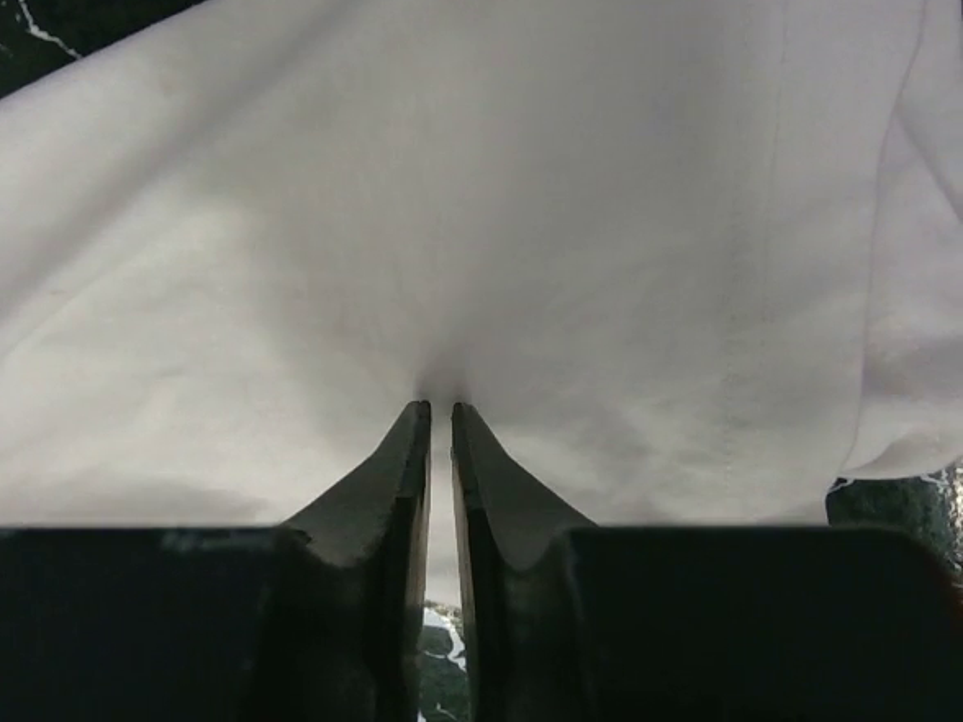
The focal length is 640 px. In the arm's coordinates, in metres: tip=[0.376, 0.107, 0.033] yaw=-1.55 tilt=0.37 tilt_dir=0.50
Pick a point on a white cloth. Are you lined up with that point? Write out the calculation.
White cloth: pixel (488, 182)
Going straight down, the gripper lands at: (446, 389)
Error right in the picture ≈ 0.008 m
Error up in the picture ≈ 0.051 m
Picture right, in the arm's axes = (cos(yaw), sin(yaw)) = (cos(-1.55), sin(-1.55)) = (0.021, -1.000)
Picture up, in the arm's axes = (-sin(yaw), cos(yaw)) = (1.000, 0.021)
Move = error right · picture right + error up · picture up = 0.008 · (0.021, -1.000) + 0.051 · (1.000, 0.021) = (0.051, -0.007) m
Goal = tip + move = (0.376, 0.107) + (0.051, -0.007) = (0.427, 0.100) m
Length of the move = √(0.051² + (-0.007)²) = 0.051 m
Lined up (within 0.02 m)? 0.051 ≥ 0.02, so no
